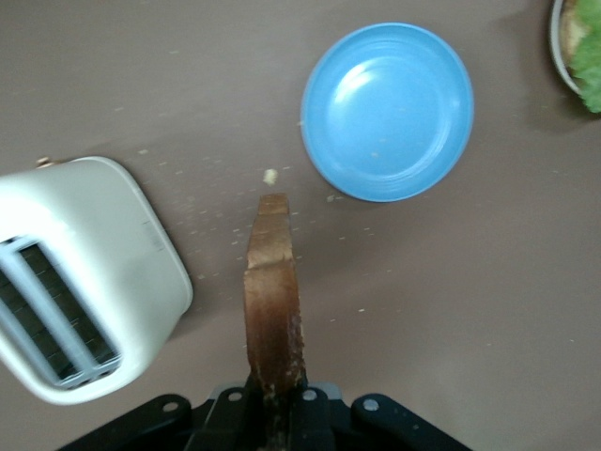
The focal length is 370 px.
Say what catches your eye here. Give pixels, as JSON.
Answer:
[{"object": "lettuce", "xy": [592, 75]}]

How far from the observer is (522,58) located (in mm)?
434

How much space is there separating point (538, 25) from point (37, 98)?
59.4 centimetres

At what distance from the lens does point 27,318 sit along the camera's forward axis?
0.324m

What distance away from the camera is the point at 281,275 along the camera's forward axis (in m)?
0.130

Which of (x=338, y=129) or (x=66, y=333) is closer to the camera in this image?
(x=66, y=333)

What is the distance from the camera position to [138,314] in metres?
0.347

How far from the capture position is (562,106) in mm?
451

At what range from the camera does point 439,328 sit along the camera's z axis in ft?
1.736

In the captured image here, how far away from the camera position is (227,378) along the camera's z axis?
0.538 meters

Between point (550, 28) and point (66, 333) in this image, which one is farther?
point (550, 28)

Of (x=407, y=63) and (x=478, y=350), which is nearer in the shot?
(x=407, y=63)

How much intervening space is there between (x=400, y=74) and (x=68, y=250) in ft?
1.277

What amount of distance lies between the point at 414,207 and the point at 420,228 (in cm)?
3.1

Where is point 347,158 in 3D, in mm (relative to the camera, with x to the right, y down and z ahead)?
(54, -87, 447)

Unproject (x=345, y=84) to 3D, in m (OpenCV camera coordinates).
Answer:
(0.048, -0.169, 0.422)

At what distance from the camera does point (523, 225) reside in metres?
0.491

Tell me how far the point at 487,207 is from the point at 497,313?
163 millimetres
